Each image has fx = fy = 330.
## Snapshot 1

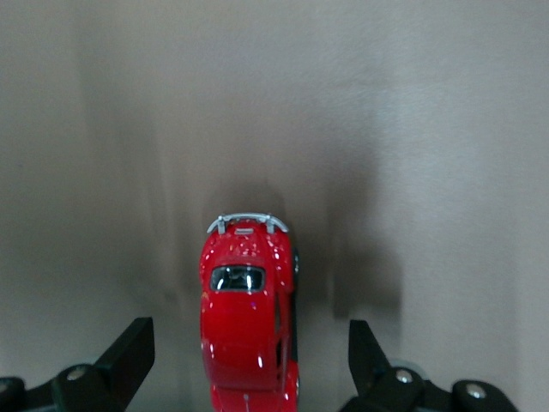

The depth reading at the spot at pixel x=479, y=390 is 94 millimetres.
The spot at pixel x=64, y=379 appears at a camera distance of 102 millimetres.
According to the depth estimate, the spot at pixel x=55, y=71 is 168 millimetres from the camera.
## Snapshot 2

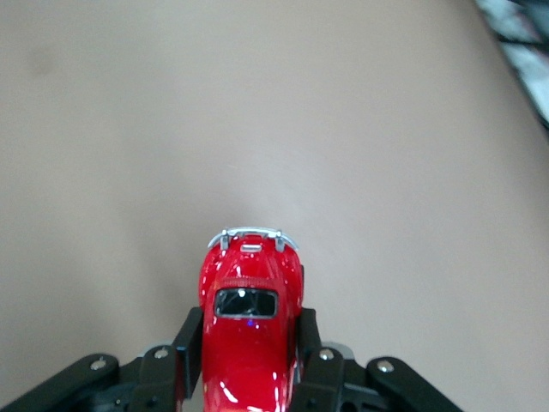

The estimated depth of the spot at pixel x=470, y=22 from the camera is 357 millimetres.
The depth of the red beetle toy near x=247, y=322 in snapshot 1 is 131 millimetres.
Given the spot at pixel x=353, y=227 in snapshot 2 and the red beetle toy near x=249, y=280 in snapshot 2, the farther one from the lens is the spot at pixel x=353, y=227 in snapshot 2.
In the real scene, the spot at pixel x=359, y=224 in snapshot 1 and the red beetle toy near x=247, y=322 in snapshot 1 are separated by 71 millimetres, point to point.
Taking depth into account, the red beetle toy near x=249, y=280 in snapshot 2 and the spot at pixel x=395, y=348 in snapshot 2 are 272 millimetres apart.
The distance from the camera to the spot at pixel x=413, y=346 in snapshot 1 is 169 millimetres.
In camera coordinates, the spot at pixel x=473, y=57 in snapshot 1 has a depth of 141 millimetres.
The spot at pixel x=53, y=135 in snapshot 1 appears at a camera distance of 175 millimetres.
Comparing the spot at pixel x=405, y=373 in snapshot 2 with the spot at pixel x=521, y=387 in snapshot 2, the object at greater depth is the spot at pixel x=521, y=387 in snapshot 2.
